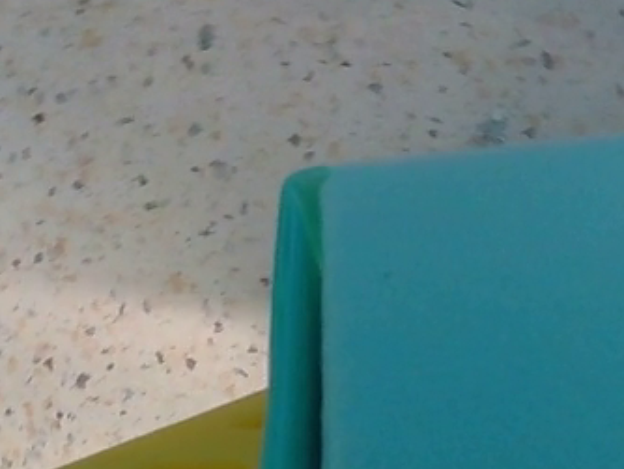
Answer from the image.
What distance separates the surface at (148,305) from the camera (centimeters)? 15.8 centimeters.
Roughly how far is the surface at (432,45) from the surface at (524,389) in the actual scene (centimeters)? 11.1 centimeters.
Relative to the camera, is the surface at (240,456) farther off than the surface at (524,389)? Yes.
Does the surface at (245,352) or the surface at (451,383) sit farther from the camera? The surface at (245,352).
depth from camera for the surface at (62,447)
In centimeters, please. 16.3 centimeters.
